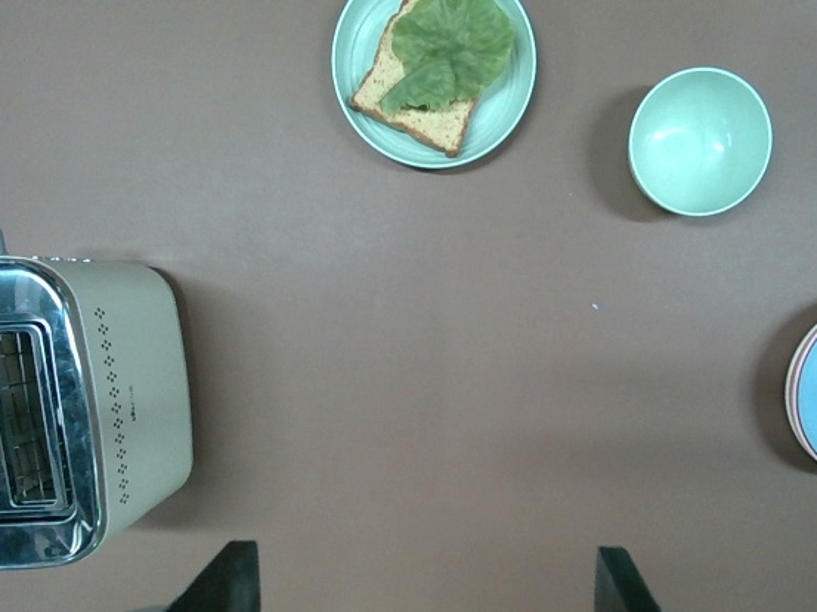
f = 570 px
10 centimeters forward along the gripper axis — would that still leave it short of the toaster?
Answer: Yes.
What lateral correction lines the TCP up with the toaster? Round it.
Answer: Probably 28 centimeters to the left.
